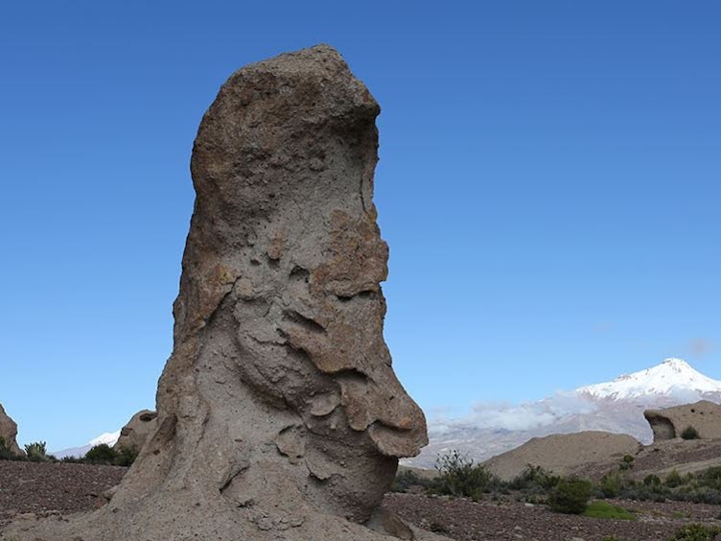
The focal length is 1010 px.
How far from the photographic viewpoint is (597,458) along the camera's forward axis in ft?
156

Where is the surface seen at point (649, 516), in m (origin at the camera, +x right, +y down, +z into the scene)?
(5.50, 4.68, 18.77)

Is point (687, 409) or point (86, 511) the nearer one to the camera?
point (86, 511)

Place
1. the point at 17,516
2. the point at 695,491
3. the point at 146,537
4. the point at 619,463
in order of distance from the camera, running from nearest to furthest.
the point at 146,537 → the point at 17,516 → the point at 695,491 → the point at 619,463

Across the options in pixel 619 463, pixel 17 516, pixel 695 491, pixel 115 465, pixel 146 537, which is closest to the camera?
pixel 146 537

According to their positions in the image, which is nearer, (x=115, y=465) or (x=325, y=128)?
(x=325, y=128)

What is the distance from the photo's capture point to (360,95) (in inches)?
457

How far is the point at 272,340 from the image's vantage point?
37.2 ft

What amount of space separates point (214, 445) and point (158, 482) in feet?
2.86

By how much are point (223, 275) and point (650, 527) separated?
872 cm

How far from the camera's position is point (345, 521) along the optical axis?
11.2m

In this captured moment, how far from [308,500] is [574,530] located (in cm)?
529

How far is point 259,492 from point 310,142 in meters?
3.95

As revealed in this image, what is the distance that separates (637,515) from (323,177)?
34.1 ft

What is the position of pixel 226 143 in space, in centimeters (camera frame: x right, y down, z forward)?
(-149, -142, 1146)

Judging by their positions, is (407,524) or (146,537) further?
(407,524)

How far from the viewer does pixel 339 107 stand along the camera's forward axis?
11.5m

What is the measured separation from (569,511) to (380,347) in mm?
7502

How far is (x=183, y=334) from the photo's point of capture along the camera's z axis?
38.7 ft

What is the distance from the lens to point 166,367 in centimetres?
1194

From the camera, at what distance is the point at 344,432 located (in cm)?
1132

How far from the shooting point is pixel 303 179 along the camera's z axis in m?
11.7

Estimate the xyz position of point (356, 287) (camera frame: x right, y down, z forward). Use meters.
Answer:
(-0.05, 0.19, 11.53)
